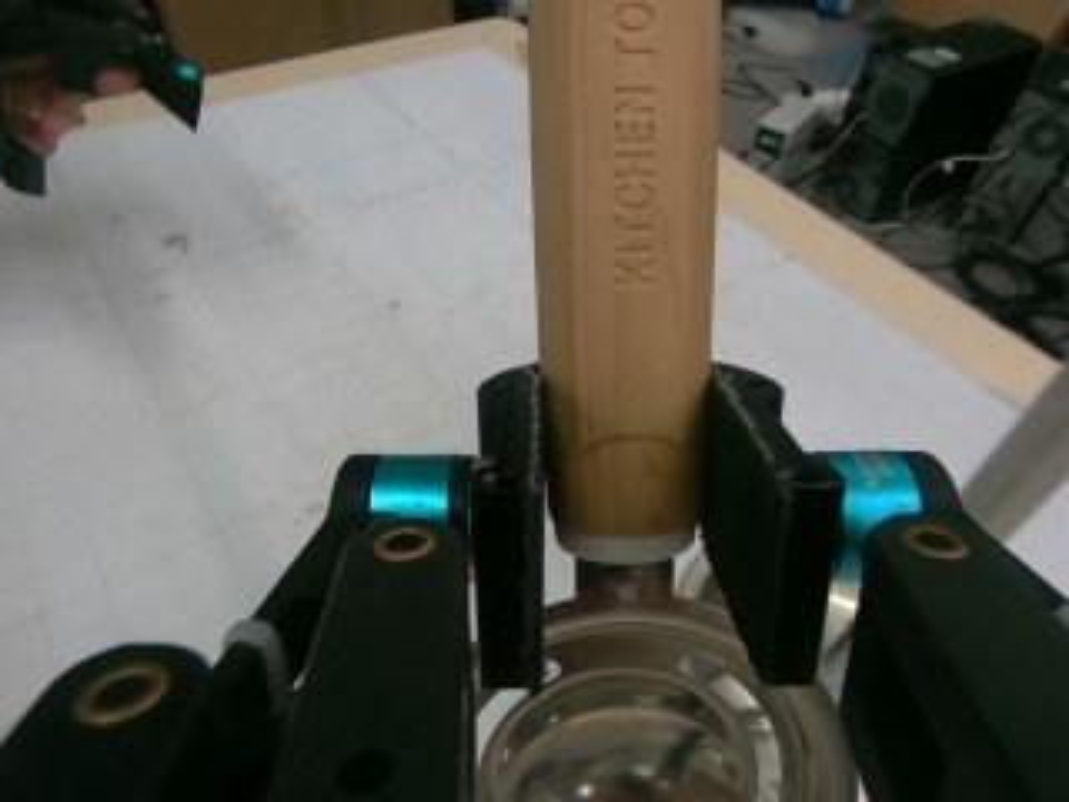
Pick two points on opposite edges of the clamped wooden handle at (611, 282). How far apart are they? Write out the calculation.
Actual span ≈ 2.3 cm
Opposite edges: (536, 282), (713, 282)
Apparent span = 713 - 536 = 177 px
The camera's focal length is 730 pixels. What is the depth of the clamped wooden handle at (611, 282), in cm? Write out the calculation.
Depth = focal length × actual span / apparent span = 730 × 2.3 / 177 = 9.5 cm
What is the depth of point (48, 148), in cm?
38.2
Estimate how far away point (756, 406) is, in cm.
9.0
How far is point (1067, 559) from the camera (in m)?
0.329
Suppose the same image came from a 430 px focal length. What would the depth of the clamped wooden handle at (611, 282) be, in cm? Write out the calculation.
Depth = focal length × actual span / apparent span = 430 × 2.3 / 177 = 5.6 cm
